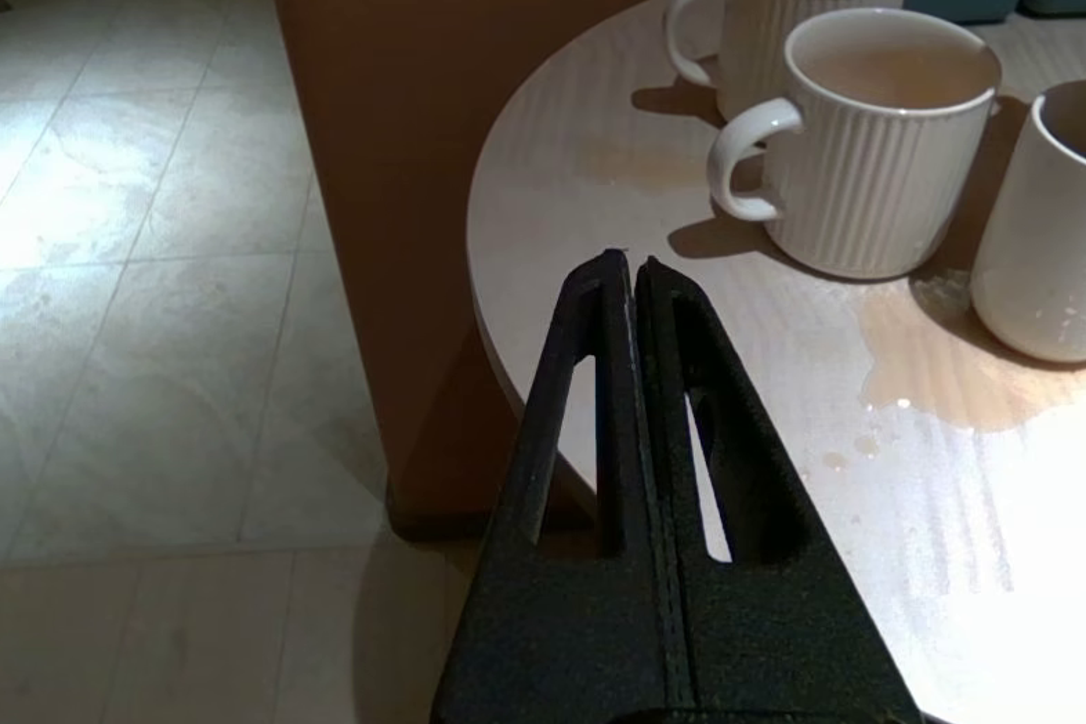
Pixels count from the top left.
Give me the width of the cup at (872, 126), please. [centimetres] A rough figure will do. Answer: My estimate is 9 centimetres.
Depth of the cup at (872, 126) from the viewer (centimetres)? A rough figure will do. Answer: About 38 centimetres.
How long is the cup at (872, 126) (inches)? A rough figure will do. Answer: around 5 inches
